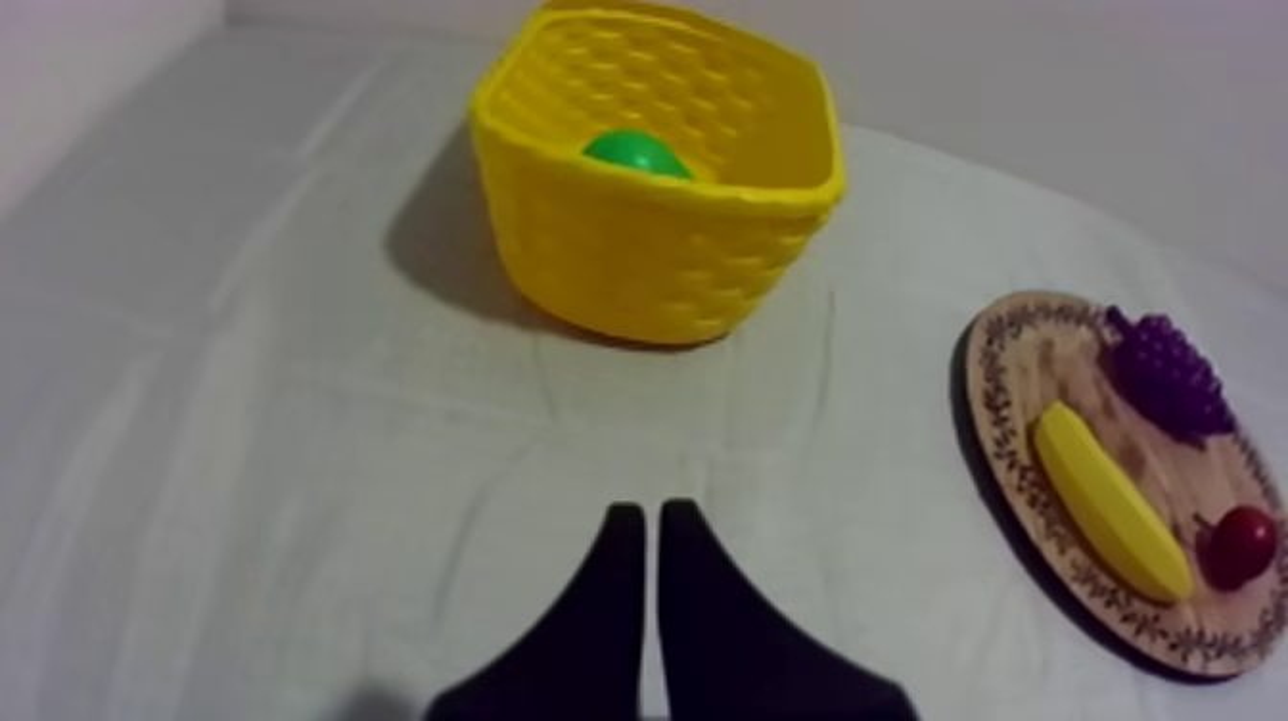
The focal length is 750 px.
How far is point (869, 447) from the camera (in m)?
0.40
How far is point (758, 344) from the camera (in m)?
0.43
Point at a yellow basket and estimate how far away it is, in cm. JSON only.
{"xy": [646, 254], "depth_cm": 34.5}
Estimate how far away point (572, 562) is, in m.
0.31
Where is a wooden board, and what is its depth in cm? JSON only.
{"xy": [1039, 334], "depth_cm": 49.6}
